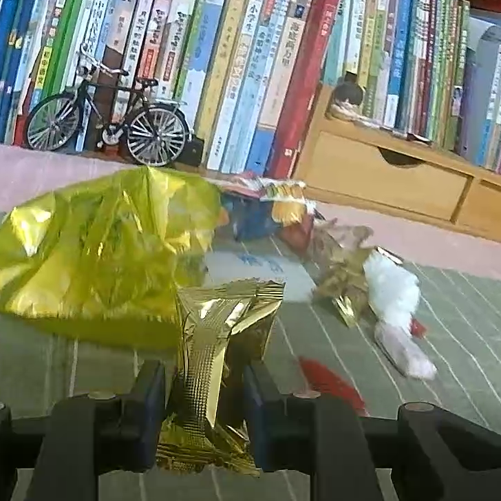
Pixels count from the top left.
To make the centring error on the yellow foil bag near (93, 260) worse, should the camera be rotated right or left?
Right.
If the robot turned its wrist camera as little as possible so that the yellow foil bag near (93, 260) just slipped out of view, would it turn left or right?
Right.
